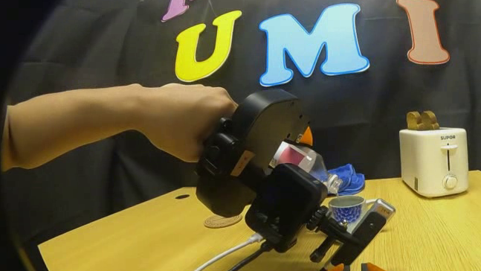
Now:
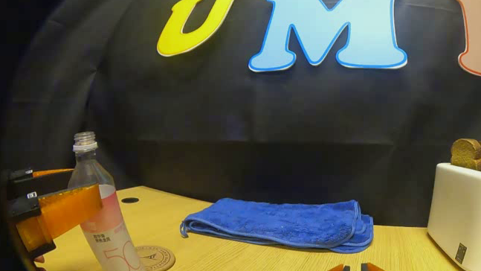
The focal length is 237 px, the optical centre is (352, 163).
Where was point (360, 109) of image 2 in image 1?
[342, 102]
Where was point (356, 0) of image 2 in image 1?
[327, 22]
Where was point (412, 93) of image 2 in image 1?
[377, 84]
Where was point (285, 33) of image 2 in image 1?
[281, 55]
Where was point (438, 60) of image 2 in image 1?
[393, 58]
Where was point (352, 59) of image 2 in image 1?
[331, 69]
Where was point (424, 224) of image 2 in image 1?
[399, 173]
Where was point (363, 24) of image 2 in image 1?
[335, 41]
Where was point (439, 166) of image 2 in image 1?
[401, 132]
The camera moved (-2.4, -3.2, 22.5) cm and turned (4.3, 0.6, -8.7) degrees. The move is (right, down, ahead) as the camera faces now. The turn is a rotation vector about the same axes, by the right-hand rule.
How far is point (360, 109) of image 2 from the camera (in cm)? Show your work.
Same point in image 1: (342, 102)
Lens distortion: too large to triangulate
Depth by eye ~ 45.3 cm
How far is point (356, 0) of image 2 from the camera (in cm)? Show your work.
Same point in image 1: (327, 22)
Lens distortion: too large to triangulate
Depth by eye ~ 42.9 cm
